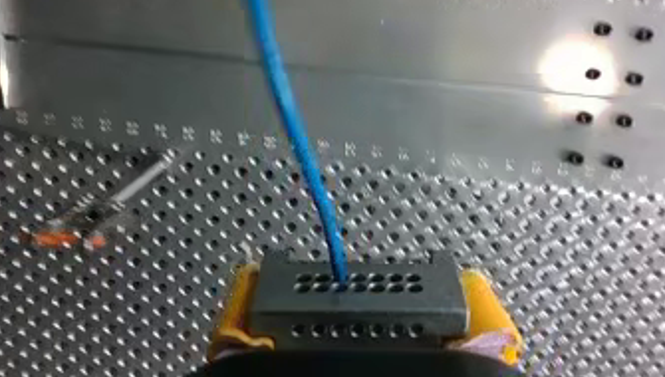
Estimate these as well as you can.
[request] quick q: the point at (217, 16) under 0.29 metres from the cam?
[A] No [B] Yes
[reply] A
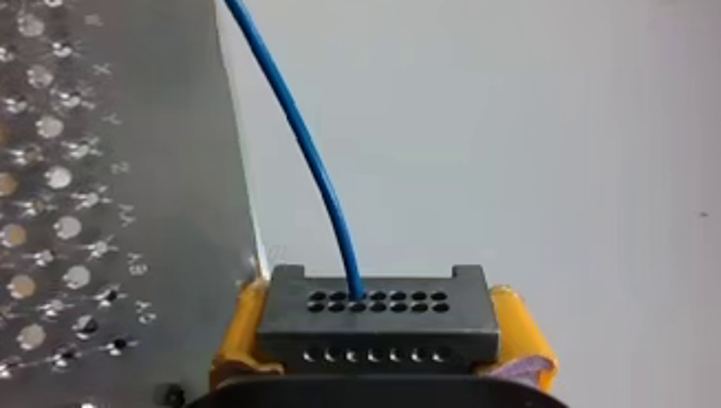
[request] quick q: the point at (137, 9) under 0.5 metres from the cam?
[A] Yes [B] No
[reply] A
